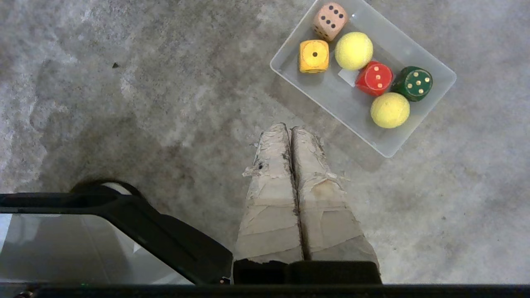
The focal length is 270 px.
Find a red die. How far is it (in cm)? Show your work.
Location: (374, 78)
Edges: (360, 71), (389, 86)
Apparent size = √((389 - 360)² + (86 - 71)²) = 33 px
True size ≈ 5.7 cm
Distance = focal length × true size / apparent size = 270 × 5.7 / 33 = 46.6 cm
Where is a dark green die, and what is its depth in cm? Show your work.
Location: (413, 83)
Edges: (399, 75), (429, 92)
Apparent size = √((429 - 399)² + (92 - 75)²) = 34 px
True size ≈ 5.8 cm
Distance = focal length × true size / apparent size = 270 × 5.8 / 34 = 46.1 cm
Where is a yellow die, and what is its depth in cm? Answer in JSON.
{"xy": [313, 56], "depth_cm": 46.7}
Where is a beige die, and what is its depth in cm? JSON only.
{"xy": [329, 20], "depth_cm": 45.9}
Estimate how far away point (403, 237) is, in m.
0.564
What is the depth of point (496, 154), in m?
0.537
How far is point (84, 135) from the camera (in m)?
0.559
